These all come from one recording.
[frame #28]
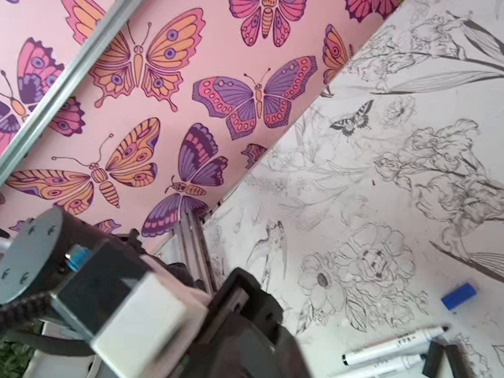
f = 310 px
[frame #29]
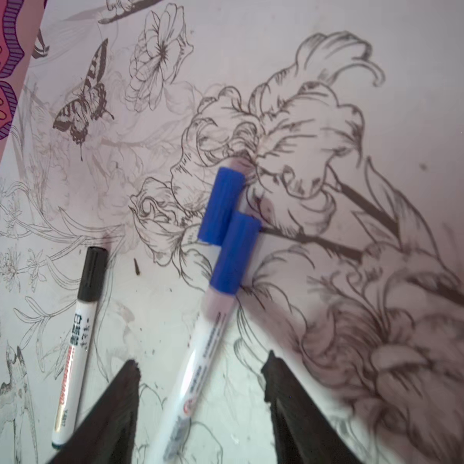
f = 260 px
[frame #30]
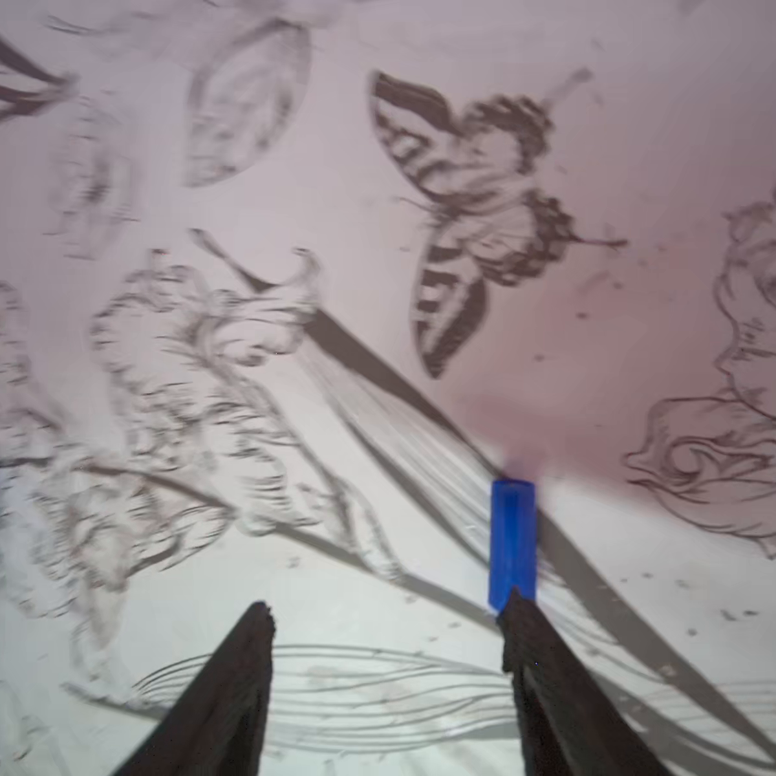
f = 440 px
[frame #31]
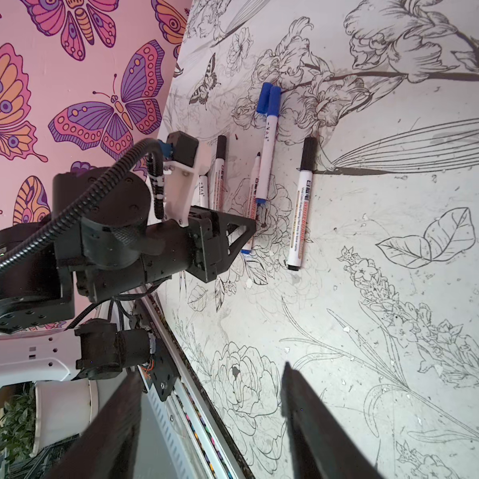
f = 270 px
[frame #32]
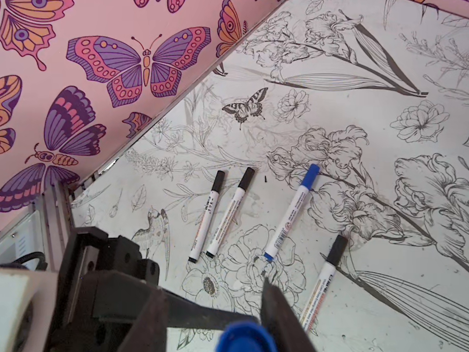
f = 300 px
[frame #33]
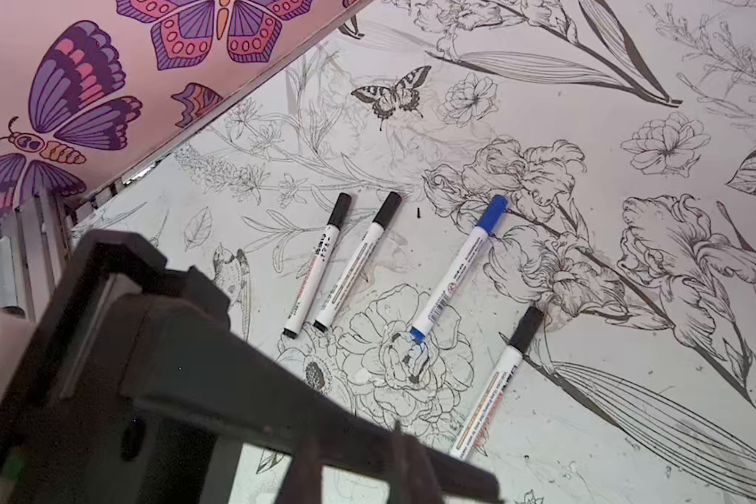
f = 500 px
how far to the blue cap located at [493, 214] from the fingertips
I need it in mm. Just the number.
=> 359
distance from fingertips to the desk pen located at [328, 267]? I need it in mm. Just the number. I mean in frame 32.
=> 302
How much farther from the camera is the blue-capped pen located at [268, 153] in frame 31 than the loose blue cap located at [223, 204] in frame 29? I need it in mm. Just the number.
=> 218
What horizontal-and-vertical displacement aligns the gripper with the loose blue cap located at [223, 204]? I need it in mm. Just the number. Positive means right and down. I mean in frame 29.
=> [12, -41]
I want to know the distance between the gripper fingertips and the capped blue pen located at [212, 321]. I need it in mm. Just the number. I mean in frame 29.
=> 27
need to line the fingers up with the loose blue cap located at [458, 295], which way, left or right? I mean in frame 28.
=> right
